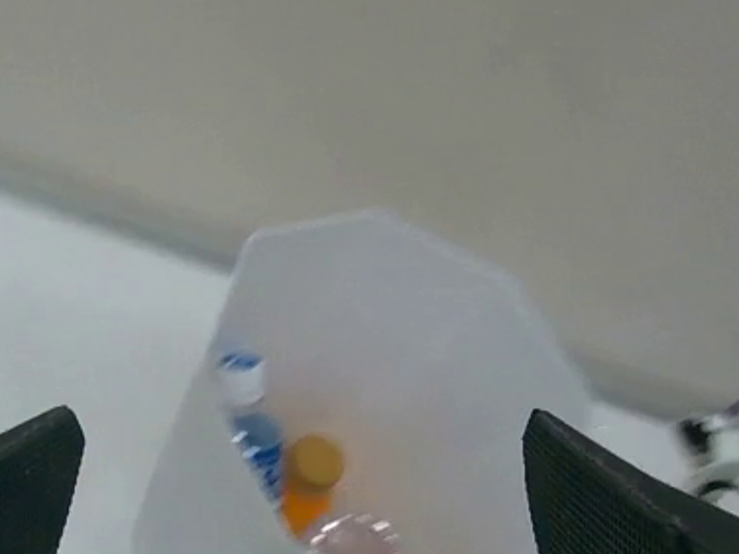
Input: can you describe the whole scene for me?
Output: a whitish translucent bin sits on a white surface in front of a plain beige-grey background, with a few small items gathered in its lower left, including a blue and white bottle and an orange one. dark gripper fingers poke in from the left and right edges, and the picture is pretty blurry. there's also a partly visible black and white object at the far right.
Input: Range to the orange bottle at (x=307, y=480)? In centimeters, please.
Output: 51.4
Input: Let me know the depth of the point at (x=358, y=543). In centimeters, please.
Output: 52.1
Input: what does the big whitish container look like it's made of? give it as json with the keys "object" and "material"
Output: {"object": "whitish container", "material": "translucent plastic"}
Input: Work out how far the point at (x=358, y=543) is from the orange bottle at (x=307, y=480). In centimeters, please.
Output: 5.8
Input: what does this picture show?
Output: it's a blurry view between two dark gripper fingers of a cloudy white container holding a few small bottle-like items.
